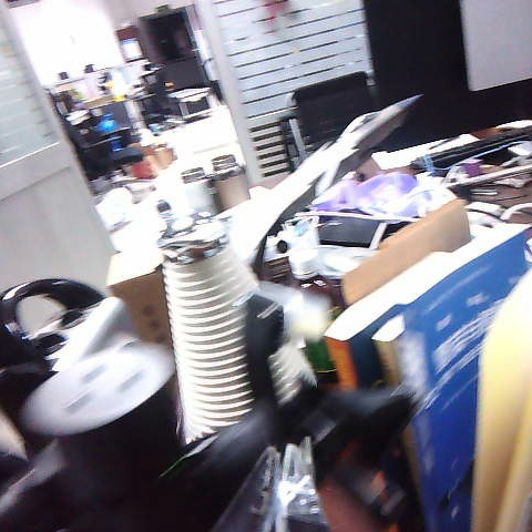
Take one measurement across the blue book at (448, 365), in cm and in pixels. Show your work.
Real size ≈ 19.1 cm
Endpoints: (421, 489), (476, 238)
Size in pixels = √((476 - 421)² + (489 - 238)²) = 257 px
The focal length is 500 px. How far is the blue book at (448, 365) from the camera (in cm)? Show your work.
Distance = focal length × real size / size in pixels = 500 × 19.1 / 257 = 37.2 cm
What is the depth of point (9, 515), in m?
0.266
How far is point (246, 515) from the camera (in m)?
0.080
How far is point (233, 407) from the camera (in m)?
0.550
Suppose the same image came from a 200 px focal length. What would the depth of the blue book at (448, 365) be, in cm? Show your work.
Distance = focal length × real size / size in pixels = 200 × 19.1 / 257 = 14.9 cm
